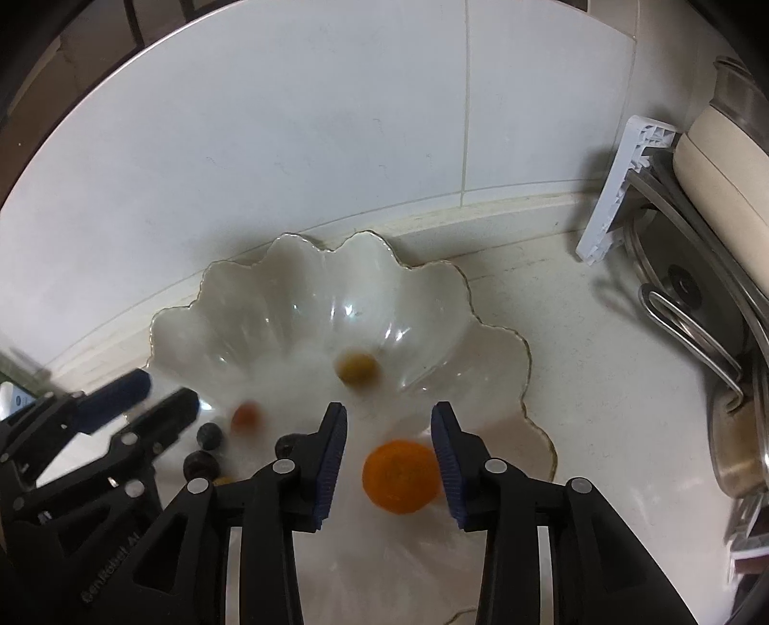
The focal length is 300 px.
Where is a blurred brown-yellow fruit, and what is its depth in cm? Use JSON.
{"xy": [357, 368], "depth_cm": 21.3}
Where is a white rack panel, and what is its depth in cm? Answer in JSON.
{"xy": [620, 183], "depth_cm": 15.5}
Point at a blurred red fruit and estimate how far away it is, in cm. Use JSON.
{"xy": [246, 416], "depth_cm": 20.3}
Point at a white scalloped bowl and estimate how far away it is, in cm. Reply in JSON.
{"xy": [202, 313], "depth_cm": 20.1}
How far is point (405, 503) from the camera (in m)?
0.146
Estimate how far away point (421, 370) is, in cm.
19.5
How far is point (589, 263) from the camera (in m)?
0.254
